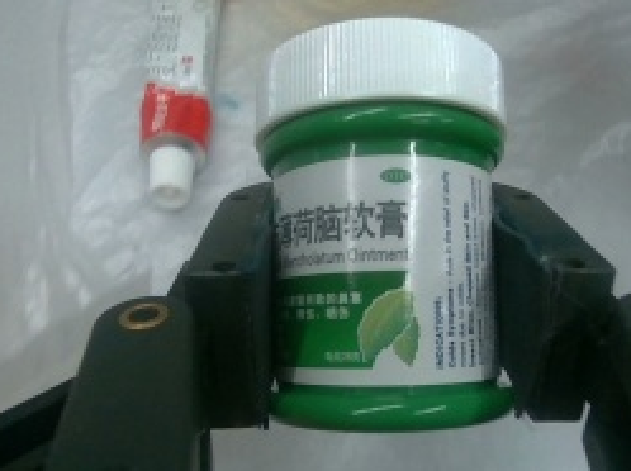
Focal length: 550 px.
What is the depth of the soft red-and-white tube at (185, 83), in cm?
20.3
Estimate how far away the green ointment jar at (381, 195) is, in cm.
8.7
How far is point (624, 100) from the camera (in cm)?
23.3
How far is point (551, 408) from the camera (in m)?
0.086
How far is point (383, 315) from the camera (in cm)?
8.6
